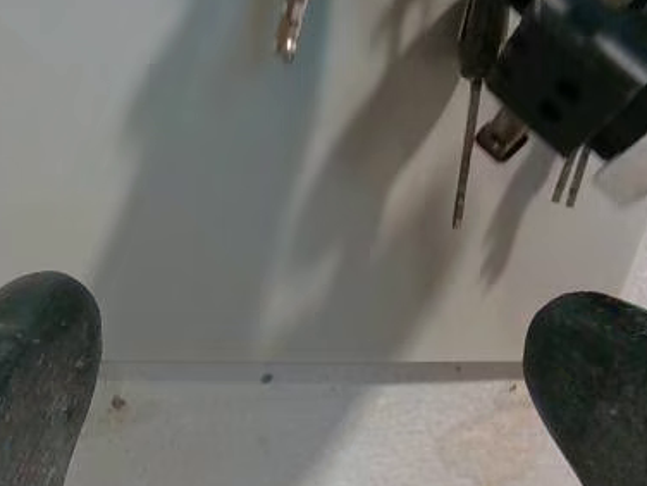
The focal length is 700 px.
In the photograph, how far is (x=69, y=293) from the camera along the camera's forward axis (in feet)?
0.298

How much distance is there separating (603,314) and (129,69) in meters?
0.142

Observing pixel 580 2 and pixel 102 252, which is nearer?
pixel 580 2

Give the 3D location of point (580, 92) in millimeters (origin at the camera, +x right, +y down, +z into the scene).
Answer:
(48, -28, 136)

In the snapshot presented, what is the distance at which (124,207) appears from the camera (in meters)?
0.201

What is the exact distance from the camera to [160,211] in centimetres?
20.7

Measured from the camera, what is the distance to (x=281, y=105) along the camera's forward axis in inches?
8.32

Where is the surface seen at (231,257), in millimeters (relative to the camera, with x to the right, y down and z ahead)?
(-30, 5, 223)

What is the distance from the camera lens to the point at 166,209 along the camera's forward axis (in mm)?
207

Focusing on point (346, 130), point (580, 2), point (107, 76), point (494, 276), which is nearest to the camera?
point (580, 2)

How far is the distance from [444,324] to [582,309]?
0.592ft

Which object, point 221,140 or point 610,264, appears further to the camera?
point 610,264

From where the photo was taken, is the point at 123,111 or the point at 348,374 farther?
the point at 348,374

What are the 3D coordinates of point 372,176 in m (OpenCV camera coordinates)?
(0.016, -0.022, 0.234)

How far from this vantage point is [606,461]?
0.277ft

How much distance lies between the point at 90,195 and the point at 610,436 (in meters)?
0.154

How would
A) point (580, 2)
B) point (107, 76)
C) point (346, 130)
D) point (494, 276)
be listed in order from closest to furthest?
1. point (580, 2)
2. point (107, 76)
3. point (346, 130)
4. point (494, 276)

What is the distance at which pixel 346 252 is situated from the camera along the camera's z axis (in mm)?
242

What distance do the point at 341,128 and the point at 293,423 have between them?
11.2 centimetres

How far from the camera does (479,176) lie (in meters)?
0.254

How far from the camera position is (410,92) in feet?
0.752

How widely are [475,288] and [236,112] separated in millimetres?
122

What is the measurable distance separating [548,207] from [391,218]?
0.068 meters
